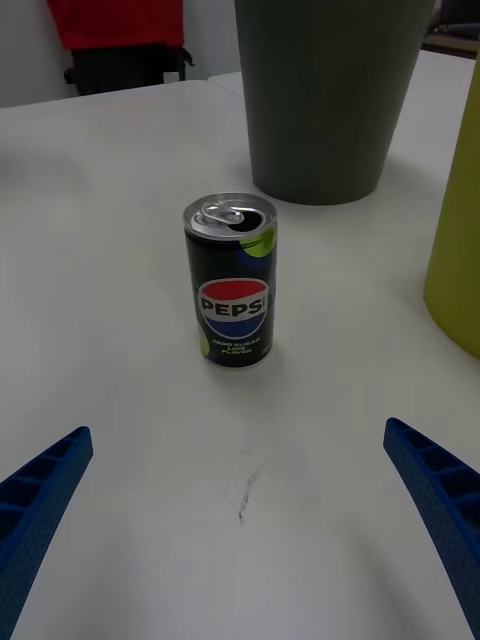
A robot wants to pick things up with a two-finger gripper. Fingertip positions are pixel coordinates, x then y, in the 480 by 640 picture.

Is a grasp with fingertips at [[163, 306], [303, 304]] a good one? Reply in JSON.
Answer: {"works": false, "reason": "misses"}

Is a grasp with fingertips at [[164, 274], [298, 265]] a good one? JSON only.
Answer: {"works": true}

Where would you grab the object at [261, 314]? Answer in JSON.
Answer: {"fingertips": [[169, 260], [292, 259]]}

